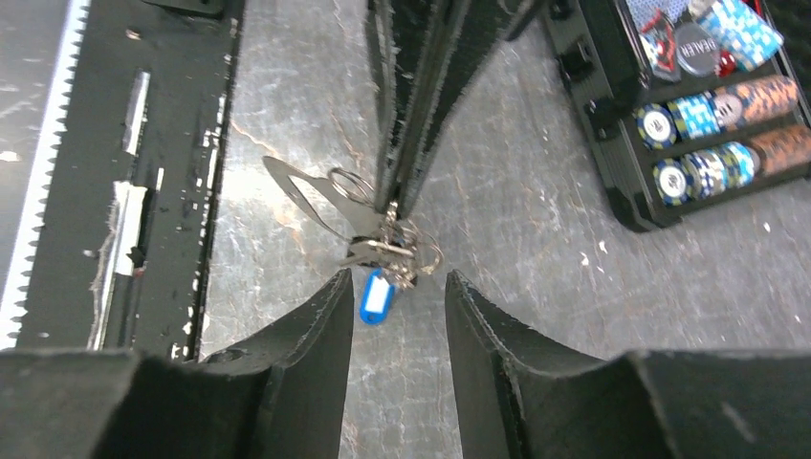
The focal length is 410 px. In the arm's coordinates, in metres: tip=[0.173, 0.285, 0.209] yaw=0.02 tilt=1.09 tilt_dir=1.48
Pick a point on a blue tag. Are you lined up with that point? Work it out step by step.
Blue tag: at (379, 294)
Going straight down, the gripper lands at: (349, 294)
Error right in the picture ≈ 0.021 m
Error up in the picture ≈ 0.001 m
Picture right, in the arm's axes = (cos(yaw), sin(yaw)) = (cos(0.02), sin(0.02)) = (1.000, 0.020)
Picture up, in the arm's axes = (-sin(yaw), cos(yaw)) = (-0.020, 1.000)
Move = error right × picture right + error up × picture up = 0.021 × (1.000, 0.020) + 0.001 × (-0.020, 1.000) = (0.021, 0.001) m
Target = tip + move = (0.173, 0.285) + (0.021, 0.001) = (0.194, 0.286) m
Length of the move = √(0.021² + 0.001²) = 0.021 m
Lined up (within 0.02 m)? 0.021 ≥ 0.02, so no
